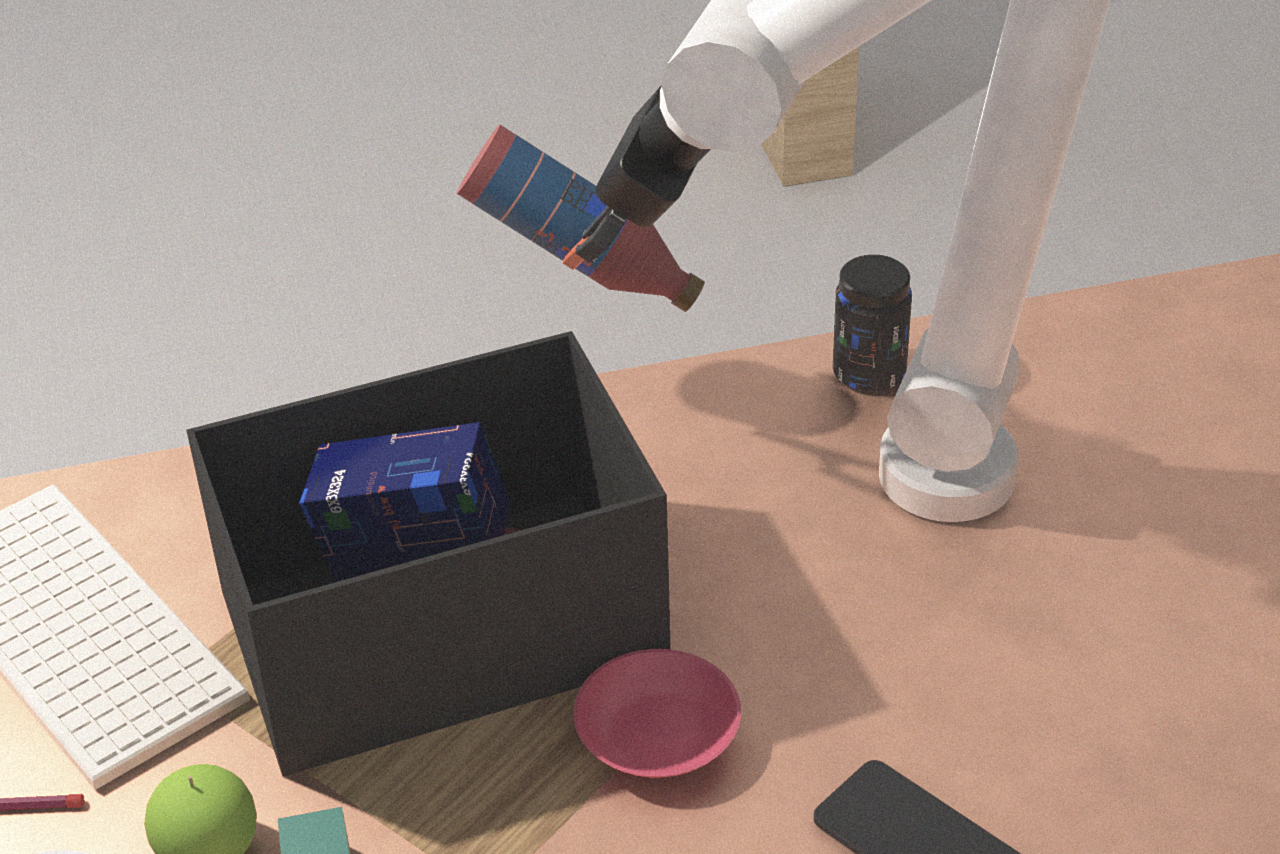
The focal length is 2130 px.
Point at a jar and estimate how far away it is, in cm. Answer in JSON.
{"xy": [872, 323], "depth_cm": 177.9}
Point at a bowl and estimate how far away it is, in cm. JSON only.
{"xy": [657, 712], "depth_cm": 156.3}
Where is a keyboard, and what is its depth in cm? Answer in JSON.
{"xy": [98, 644], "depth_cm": 161.1}
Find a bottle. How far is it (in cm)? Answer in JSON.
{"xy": [565, 216], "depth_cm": 168.6}
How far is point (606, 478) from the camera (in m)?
1.633
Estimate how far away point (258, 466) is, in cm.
160.2
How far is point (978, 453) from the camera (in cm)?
166.0
